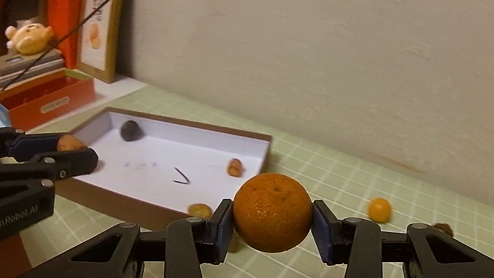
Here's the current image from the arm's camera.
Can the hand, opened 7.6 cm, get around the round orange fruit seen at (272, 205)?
yes

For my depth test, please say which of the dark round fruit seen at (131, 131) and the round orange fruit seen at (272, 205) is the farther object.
the dark round fruit

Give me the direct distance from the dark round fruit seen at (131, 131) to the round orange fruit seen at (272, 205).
45.3 cm

